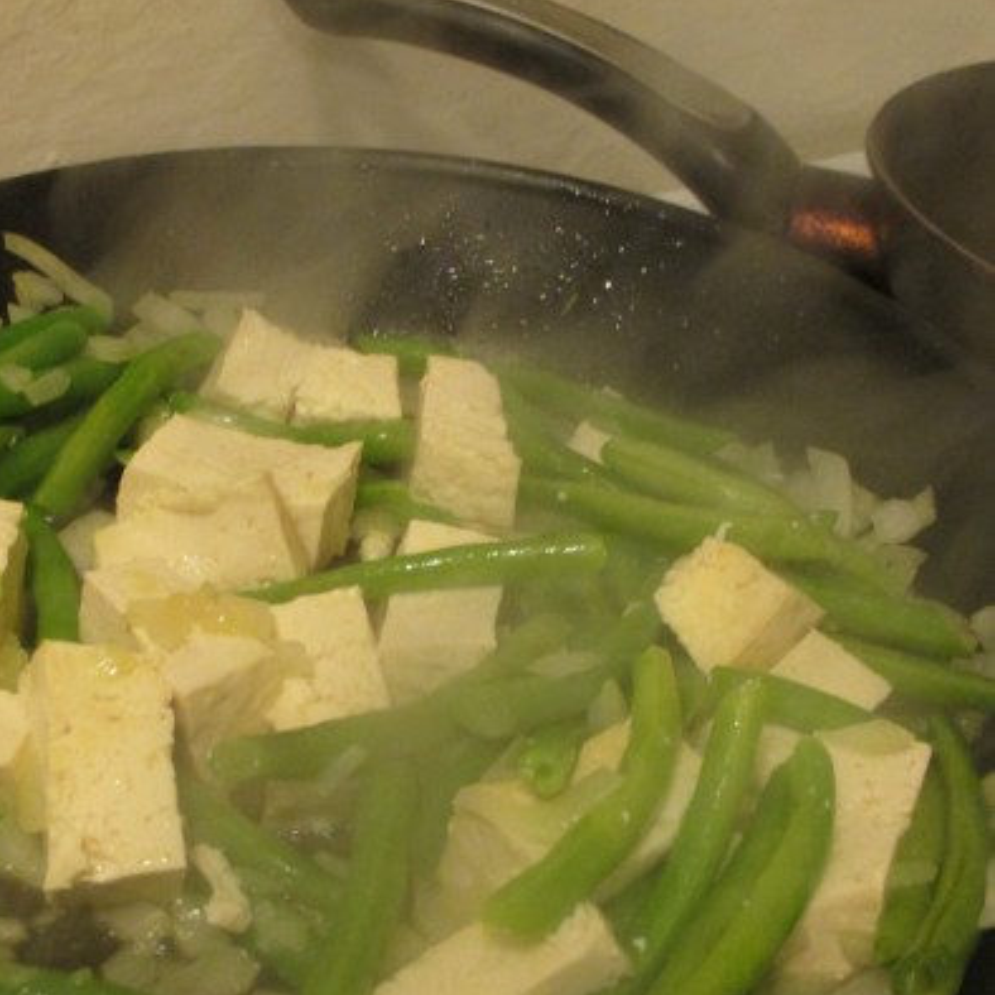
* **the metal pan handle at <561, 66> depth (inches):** 23.4
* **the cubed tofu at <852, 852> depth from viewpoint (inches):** 18.5
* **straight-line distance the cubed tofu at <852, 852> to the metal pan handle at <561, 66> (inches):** 8.8
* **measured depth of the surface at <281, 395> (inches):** 22.3
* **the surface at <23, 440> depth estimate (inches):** 21.8
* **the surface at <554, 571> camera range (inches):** 20.3
